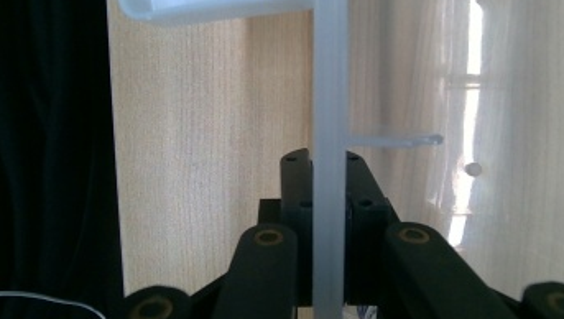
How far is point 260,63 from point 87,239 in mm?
131

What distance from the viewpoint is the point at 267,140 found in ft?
0.51

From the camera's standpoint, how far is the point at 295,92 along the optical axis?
0.15 m

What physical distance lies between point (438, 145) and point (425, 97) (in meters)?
0.02

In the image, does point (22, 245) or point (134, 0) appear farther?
point (22, 245)

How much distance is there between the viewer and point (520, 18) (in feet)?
0.47

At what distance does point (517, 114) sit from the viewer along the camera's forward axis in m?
0.15

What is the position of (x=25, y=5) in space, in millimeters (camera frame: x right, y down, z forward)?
(-116, -69, 161)

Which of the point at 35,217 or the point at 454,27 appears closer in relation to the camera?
the point at 454,27

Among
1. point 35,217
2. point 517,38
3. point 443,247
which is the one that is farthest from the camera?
point 35,217

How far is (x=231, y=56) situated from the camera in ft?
0.49

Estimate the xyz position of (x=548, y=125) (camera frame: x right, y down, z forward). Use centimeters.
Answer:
(11.4, -1.4, 14.9)

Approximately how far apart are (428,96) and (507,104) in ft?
0.11

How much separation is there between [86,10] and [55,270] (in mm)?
131

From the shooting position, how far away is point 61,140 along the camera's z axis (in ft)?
0.56

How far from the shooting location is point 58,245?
7.17 inches

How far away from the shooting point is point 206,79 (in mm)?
152

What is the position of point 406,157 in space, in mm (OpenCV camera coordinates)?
(54, -1, 153)

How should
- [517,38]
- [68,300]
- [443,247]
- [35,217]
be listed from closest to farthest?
[443,247], [517,38], [35,217], [68,300]

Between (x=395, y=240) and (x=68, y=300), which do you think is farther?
(x=68, y=300)

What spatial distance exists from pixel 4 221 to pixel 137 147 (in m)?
0.07

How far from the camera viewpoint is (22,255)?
0.17 metres

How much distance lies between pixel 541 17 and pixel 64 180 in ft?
0.74
